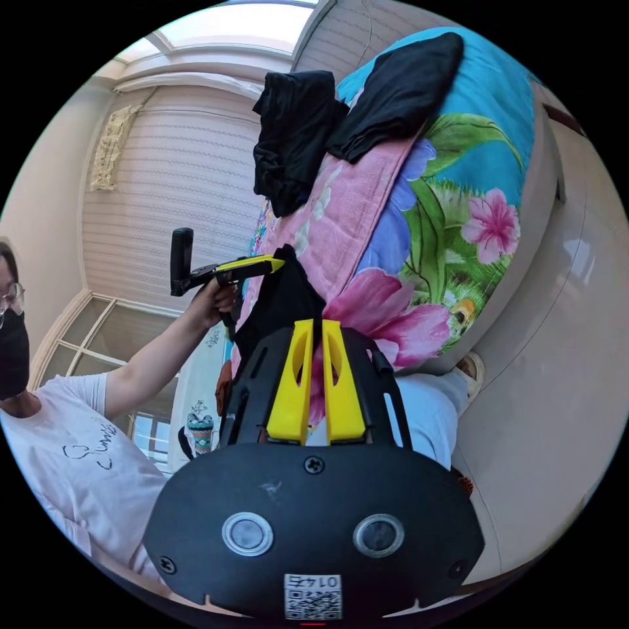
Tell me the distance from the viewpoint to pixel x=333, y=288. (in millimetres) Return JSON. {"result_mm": 277}
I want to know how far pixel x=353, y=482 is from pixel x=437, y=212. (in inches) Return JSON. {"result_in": 10}
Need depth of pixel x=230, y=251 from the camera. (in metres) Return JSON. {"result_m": 2.40}
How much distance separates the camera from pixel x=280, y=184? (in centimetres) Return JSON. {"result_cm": 48}
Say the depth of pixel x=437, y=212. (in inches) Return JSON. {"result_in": 6}
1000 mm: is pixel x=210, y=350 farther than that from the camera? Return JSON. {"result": true}
